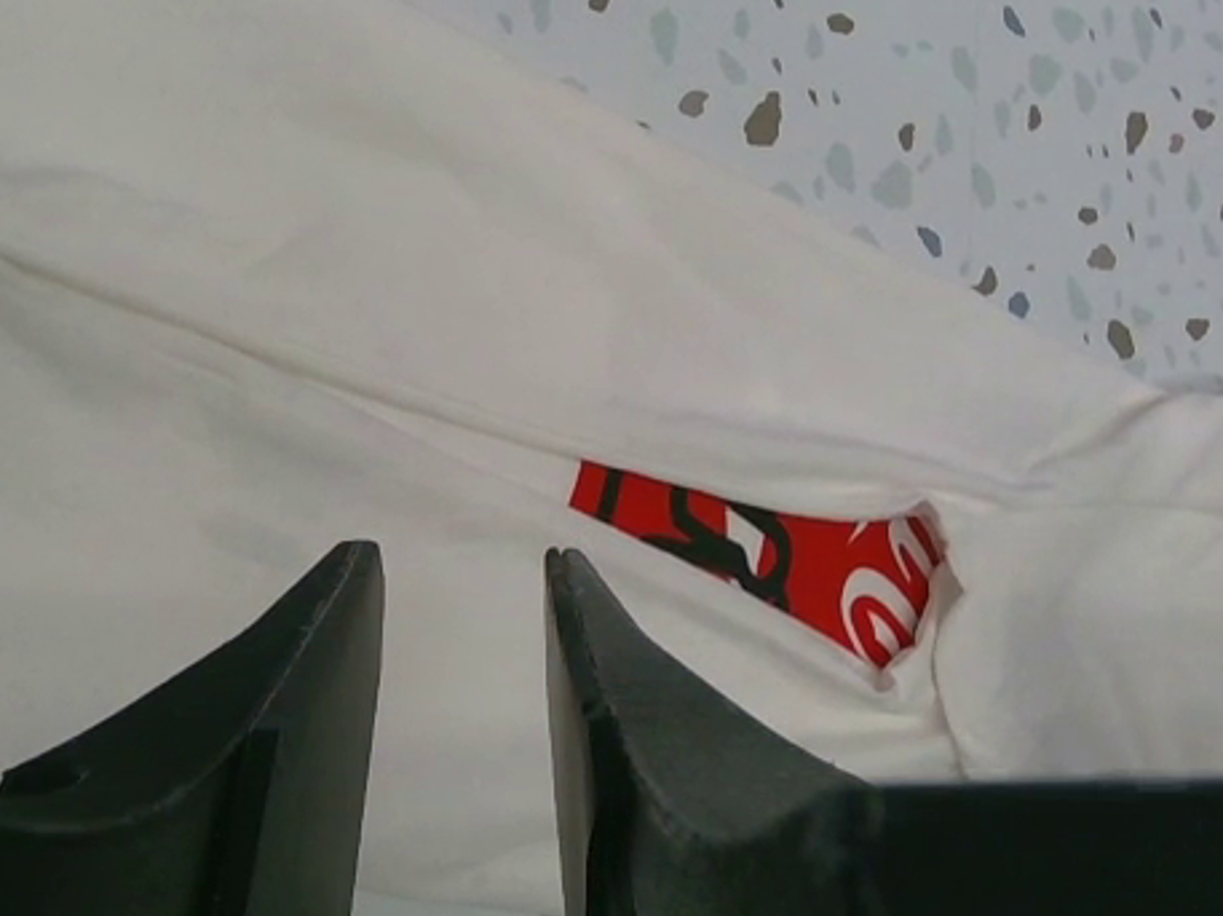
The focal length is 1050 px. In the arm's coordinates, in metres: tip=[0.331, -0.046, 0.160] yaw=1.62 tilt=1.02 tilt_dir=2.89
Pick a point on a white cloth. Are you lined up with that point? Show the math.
White cloth: pixel (194, 269)
Going straight down, the gripper lands at: (236, 535)
Gap right in the picture ≈ -0.014 m
Gap up in the picture ≈ 0.072 m
Picture right, in the arm's axes = (cos(yaw), sin(yaw)) = (cos(1.62), sin(1.62)) = (-0.049, 0.999)
Picture up, in the arm's axes = (-sin(yaw), cos(yaw)) = (-0.999, -0.049)
Move = gap right × picture right + gap up × picture up = -0.014 × (-0.049, 0.999) + 0.072 × (-0.999, -0.049) = (-0.071, -0.018) m
New position = tip + move = (0.331, -0.046) + (-0.071, -0.018) = (0.260, -0.064) m
Length of the move = √((-0.071)² + (-0.018)²) = 0.073 m
Lined up (within 0.02 m)? 0.073 ≥ 0.02, so no
